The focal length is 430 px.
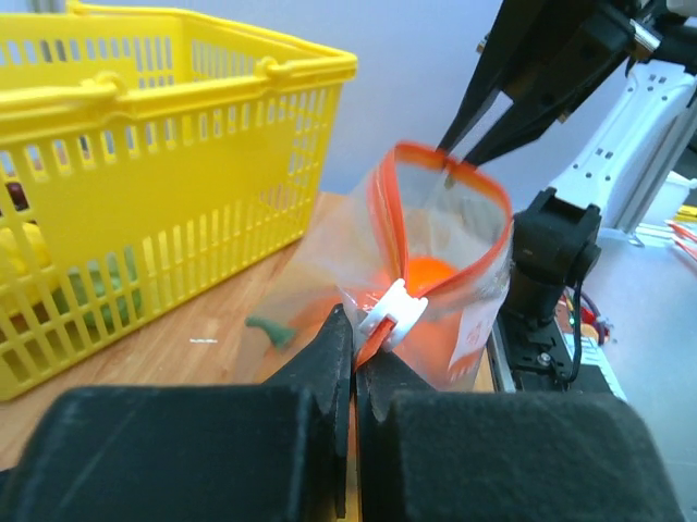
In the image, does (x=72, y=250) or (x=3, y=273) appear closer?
(x=3, y=273)

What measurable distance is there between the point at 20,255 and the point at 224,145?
0.177m

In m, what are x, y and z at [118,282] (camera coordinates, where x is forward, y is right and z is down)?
(0.362, -0.203, 0.015)

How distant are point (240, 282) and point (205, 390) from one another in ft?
1.583

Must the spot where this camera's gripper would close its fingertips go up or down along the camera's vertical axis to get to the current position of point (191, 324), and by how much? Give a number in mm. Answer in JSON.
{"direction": "down", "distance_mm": 43}

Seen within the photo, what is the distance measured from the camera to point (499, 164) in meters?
0.741

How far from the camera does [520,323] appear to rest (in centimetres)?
49.4

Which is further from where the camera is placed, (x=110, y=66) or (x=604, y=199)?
(x=110, y=66)

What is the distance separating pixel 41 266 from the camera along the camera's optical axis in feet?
0.981

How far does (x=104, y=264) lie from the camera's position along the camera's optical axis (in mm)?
336

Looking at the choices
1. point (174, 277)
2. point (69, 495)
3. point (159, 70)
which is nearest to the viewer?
point (69, 495)

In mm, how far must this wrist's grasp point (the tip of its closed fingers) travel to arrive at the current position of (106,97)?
223

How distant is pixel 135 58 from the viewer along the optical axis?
558 millimetres

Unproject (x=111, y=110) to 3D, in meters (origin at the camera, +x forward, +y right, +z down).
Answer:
(0.271, -0.157, -0.100)

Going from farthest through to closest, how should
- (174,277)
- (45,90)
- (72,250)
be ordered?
(174,277) → (72,250) → (45,90)

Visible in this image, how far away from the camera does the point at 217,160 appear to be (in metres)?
0.381

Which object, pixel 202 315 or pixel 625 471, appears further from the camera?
pixel 202 315

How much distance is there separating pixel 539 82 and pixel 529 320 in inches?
12.79

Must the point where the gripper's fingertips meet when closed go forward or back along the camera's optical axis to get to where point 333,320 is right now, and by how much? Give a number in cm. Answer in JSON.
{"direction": "back", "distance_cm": 2.2}

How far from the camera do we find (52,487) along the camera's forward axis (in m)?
0.030

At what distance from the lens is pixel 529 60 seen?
0.242m

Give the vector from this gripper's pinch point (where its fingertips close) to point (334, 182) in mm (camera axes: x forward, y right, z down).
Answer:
(632, -37, -170)

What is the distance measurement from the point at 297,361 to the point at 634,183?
80.5 cm

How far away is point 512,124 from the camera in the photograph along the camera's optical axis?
24.7 cm

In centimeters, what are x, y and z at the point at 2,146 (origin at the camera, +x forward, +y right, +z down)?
(23.2, -19.5, -6.6)

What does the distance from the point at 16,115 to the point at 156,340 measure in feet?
0.787

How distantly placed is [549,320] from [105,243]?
18.23 inches
